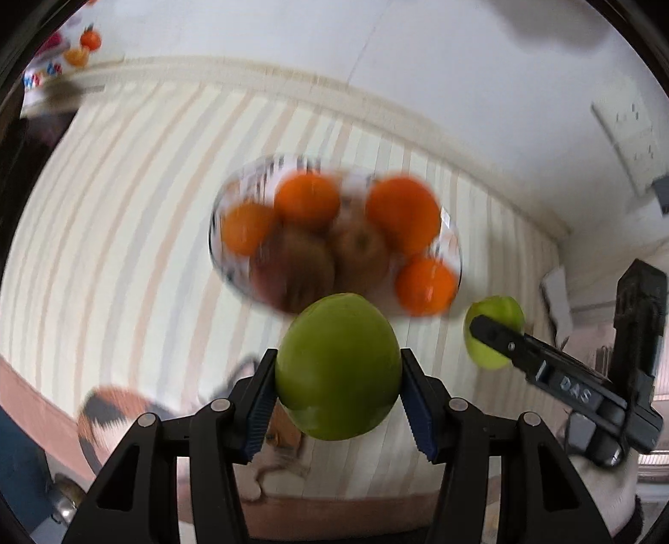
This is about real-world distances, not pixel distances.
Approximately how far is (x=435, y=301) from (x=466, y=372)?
0.141m

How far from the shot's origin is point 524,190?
1.189 ft

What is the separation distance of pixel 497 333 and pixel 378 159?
0.265 meters

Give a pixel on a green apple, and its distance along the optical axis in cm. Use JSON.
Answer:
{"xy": [338, 366], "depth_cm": 8.7}

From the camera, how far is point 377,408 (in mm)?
92

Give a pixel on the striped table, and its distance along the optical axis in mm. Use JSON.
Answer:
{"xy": [122, 201], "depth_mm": 218}

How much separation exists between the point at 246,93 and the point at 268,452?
0.442m

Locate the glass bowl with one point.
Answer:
(451,235)

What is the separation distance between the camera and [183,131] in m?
0.256

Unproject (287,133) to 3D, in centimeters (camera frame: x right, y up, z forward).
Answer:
(-5.9, 17.6, 29.5)

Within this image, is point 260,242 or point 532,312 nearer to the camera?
point 260,242

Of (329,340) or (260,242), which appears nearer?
(329,340)

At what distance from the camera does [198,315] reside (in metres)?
0.223

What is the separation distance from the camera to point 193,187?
24.7 cm

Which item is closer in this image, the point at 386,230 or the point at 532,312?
the point at 386,230

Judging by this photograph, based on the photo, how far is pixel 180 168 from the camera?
0.809 ft

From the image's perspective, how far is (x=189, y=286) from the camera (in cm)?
22.7

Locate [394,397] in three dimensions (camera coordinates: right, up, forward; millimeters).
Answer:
(25, -51, 97)

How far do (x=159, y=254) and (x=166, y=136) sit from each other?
0.159m

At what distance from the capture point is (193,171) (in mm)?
250
